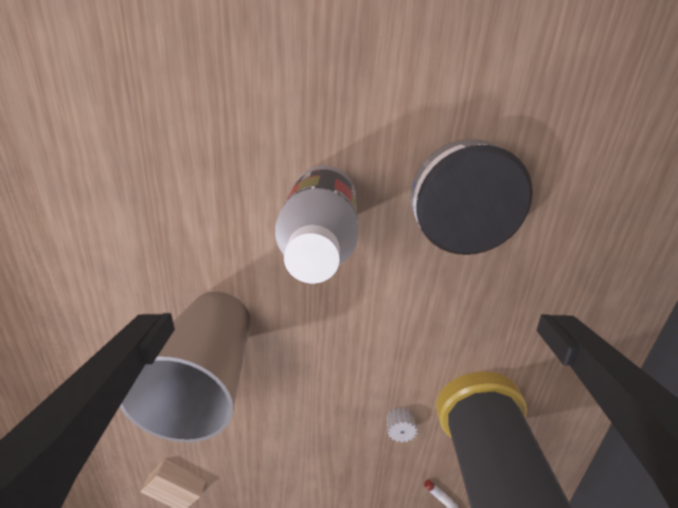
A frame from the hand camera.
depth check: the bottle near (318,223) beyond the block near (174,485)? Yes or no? No
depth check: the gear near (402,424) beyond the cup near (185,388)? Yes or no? Yes
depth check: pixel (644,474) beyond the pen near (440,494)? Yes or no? Yes
